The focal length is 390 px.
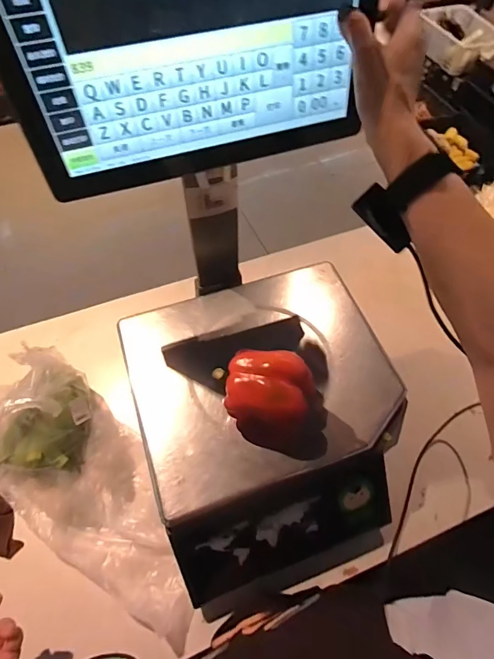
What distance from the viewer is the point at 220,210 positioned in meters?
0.53

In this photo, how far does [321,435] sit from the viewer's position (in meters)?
0.48

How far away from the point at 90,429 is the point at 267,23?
1.936 ft

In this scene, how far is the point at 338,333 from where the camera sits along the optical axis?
574 millimetres

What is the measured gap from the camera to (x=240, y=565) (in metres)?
0.50

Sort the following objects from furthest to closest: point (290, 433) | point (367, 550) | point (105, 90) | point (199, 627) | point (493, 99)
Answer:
point (493, 99) > point (367, 550) > point (199, 627) > point (290, 433) > point (105, 90)

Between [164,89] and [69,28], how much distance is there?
3.33 inches

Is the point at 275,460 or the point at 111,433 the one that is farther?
the point at 111,433

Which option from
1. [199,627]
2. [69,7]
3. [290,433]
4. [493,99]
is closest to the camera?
[69,7]

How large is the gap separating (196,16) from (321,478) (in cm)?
50.6

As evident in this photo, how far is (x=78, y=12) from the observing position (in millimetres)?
306

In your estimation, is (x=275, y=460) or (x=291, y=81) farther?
(x=275, y=460)

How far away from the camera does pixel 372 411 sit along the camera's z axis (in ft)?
1.70

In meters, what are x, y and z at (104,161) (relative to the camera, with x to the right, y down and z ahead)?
(-0.142, -0.167, 0.386)

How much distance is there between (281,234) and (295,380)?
65.47 inches

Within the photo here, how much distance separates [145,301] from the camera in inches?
32.57

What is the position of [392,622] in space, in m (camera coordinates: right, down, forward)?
(0.105, 0.210, 0.278)

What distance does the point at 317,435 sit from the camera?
1.572ft

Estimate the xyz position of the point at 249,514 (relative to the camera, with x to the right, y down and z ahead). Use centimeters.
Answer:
(0.2, 22.8, 47.6)

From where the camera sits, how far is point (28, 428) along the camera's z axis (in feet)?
1.91

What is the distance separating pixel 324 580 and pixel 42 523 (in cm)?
41.2

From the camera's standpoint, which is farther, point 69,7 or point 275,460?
point 275,460

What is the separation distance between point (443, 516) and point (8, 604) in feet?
2.08
